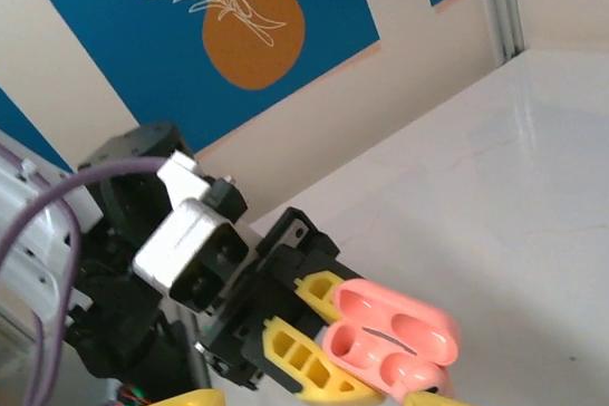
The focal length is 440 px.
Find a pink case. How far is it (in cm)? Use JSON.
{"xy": [393, 340], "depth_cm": 18.8}
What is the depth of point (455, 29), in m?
0.776
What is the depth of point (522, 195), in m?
0.484
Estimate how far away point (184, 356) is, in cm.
51.4
